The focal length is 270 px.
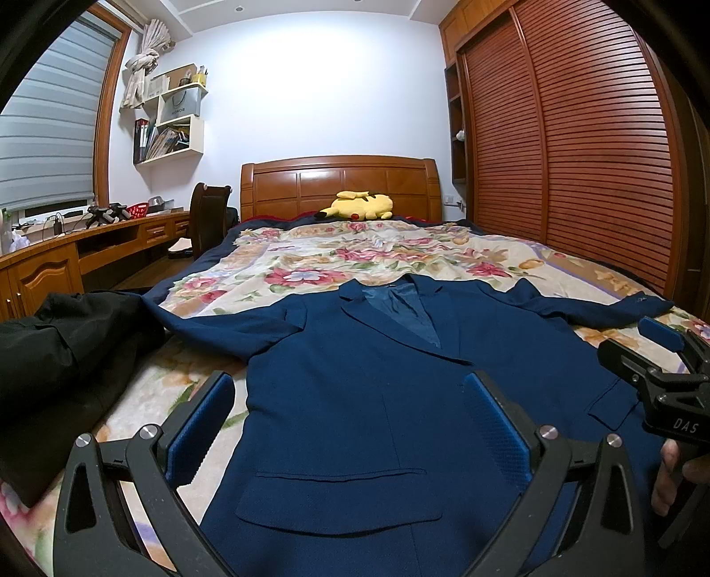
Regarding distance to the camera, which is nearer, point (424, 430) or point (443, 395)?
point (424, 430)

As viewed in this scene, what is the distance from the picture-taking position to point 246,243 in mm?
1317

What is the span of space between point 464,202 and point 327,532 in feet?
7.210

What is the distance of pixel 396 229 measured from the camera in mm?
1500

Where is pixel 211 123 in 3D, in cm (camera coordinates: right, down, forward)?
(-103.9, -132.5, 158.1)

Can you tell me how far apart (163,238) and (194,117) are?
91.6cm

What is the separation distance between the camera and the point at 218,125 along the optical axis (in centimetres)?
159.6

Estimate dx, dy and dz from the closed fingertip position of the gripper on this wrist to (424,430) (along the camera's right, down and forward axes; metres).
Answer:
(0.063, 0.075, 0.071)

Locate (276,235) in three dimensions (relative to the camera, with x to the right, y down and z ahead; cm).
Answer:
(-40.2, -35.6, 149.2)

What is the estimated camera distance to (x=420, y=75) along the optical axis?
1.588 metres

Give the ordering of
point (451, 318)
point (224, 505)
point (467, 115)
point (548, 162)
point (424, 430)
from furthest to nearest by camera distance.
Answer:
point (467, 115)
point (548, 162)
point (451, 318)
point (424, 430)
point (224, 505)

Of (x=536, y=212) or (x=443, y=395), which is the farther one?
(x=536, y=212)

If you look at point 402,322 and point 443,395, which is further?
point 402,322

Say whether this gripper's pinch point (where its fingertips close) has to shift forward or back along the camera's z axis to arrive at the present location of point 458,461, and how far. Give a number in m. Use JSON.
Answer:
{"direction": "forward", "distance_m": 0.032}

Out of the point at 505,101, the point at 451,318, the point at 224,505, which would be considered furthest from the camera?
the point at 505,101

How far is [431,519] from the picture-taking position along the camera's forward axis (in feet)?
0.391

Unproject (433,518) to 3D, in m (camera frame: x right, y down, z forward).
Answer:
(0.052, 0.133, 0.119)

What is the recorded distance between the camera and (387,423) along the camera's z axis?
0.699 ft

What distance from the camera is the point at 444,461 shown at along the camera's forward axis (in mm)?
165

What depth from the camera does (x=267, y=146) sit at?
170.9 cm

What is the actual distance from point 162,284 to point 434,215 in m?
1.775

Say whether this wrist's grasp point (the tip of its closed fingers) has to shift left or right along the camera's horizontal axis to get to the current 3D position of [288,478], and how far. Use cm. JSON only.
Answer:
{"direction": "left", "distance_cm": 4.1}

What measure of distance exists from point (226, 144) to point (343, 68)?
3.512ft

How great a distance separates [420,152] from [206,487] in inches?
85.95

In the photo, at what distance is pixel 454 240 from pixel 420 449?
3.832 ft

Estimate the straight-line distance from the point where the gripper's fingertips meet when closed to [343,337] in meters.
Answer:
0.233

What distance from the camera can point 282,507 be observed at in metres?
0.133
